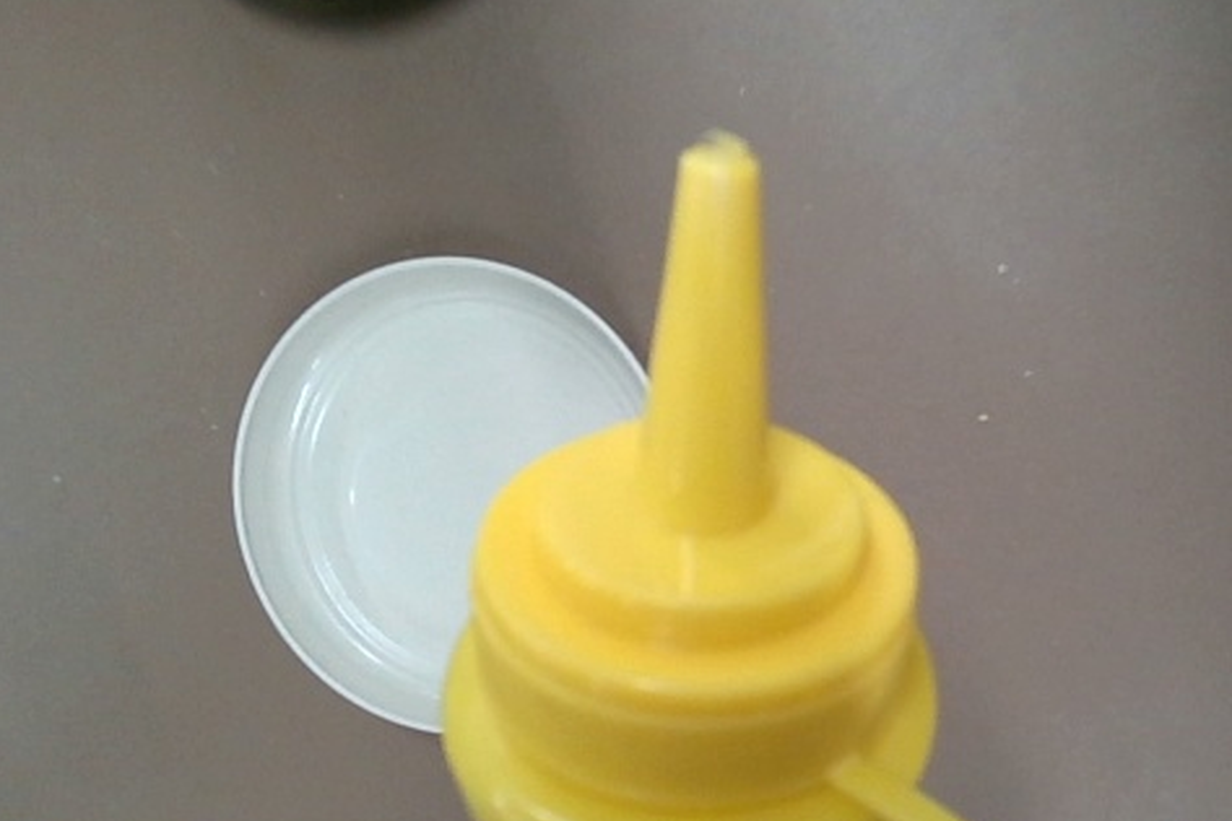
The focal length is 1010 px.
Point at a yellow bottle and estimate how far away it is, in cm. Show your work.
Position in the image: (692, 637)
Endpoints: (446, 744), (913, 556)
Size in the image = √((913 - 446)² + (744 - 556)²) = 503 px
Real size ≈ 4.7 cm
Distance from the camera = focal length × real size / size in the image = 1010 × 4.7 / 503 = 9.4 cm
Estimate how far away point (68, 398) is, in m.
0.45
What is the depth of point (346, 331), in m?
0.41
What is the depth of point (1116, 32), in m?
0.37
